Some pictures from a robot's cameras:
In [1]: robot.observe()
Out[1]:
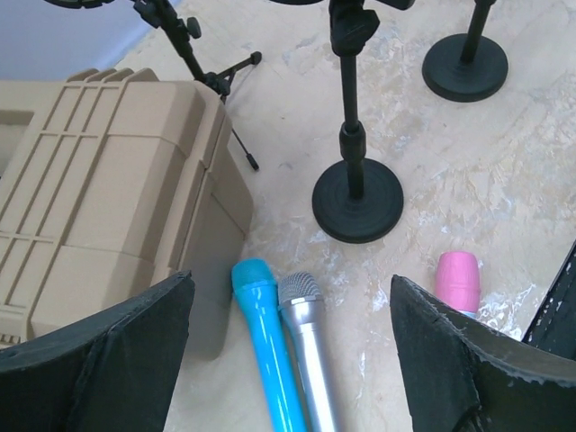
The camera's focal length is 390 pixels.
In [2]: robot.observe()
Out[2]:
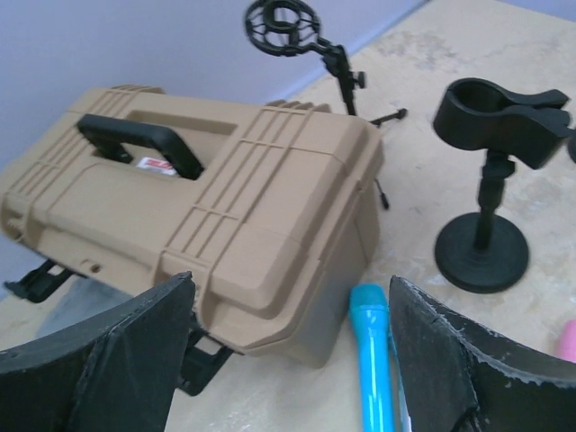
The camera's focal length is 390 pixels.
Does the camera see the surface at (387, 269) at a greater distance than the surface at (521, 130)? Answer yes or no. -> Yes
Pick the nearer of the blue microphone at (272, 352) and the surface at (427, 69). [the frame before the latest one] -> The blue microphone at (272, 352)
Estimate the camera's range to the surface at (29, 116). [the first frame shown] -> 33 cm
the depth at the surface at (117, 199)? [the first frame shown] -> 27 cm
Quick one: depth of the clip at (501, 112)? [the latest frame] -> 28 cm
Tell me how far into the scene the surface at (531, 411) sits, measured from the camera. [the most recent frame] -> 5 cm
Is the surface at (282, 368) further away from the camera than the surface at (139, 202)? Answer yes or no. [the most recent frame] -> Yes
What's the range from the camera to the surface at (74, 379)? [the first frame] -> 7 cm
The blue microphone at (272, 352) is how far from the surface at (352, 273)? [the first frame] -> 12 cm
